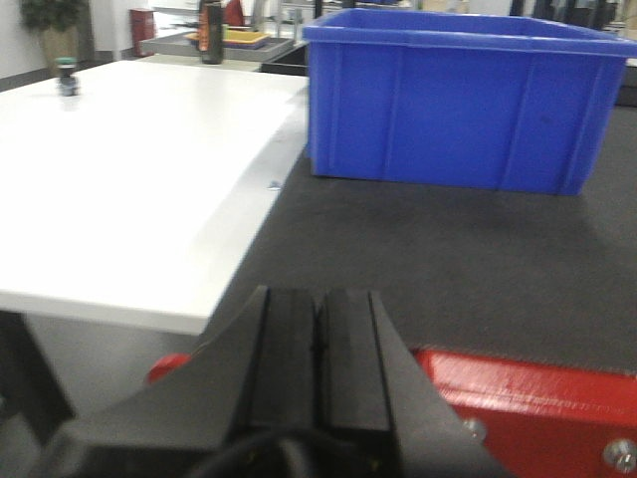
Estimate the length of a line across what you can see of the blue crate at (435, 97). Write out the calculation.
True size ≈ 31.9 cm
Edge pixels: (308, 88), (610, 111)
Size in the image = √((610 − 308)² + (111 − 88)²) = 303 px
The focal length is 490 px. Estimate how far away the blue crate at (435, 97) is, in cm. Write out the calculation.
Distance from the camera = focal length × true size / size in the image = 490 × 31.9 / 303 = 51.6 cm
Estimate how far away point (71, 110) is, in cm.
95.4
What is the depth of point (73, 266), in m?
0.459
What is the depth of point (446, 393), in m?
0.282
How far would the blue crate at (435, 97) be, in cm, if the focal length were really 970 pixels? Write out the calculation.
Distance from the camera = focal length × true size / size in the image = 970 × 31.9 / 303 = 102.1 cm
